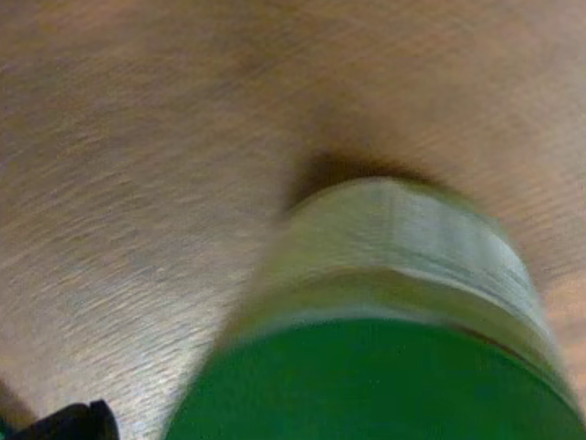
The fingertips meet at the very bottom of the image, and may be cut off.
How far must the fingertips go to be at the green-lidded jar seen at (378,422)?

3.4 centimetres

